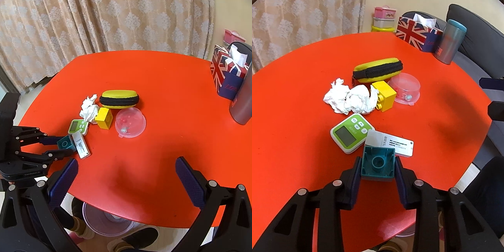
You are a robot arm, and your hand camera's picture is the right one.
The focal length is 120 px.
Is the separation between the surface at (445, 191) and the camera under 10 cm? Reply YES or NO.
YES.
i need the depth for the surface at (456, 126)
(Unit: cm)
Roughly 17.8 cm.
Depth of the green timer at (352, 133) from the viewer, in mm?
Roughly 142 mm.
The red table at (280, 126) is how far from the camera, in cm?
Roughly 13.9 cm.
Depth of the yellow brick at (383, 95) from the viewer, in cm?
Roughly 14.8 cm.
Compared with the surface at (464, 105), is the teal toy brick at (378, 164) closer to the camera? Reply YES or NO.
YES.
